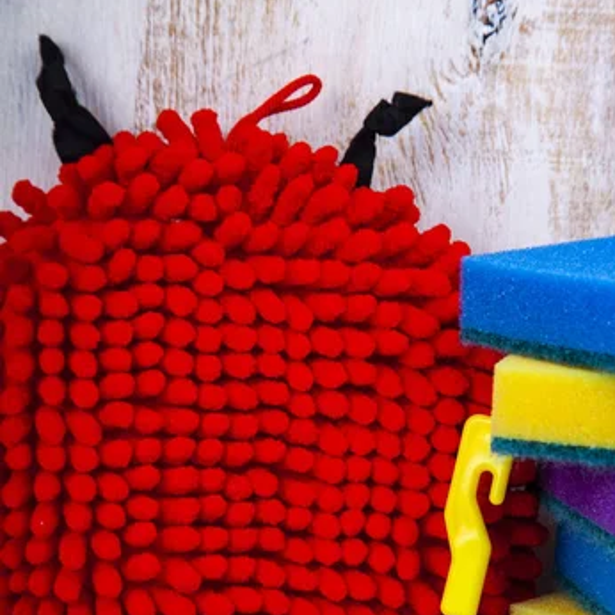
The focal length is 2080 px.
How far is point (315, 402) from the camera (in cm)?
58.6
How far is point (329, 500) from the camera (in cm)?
58.5
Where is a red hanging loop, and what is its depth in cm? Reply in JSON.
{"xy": [287, 98], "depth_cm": 60.9}
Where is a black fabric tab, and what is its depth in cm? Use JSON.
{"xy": [66, 109], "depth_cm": 59.6}
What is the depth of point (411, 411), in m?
0.592
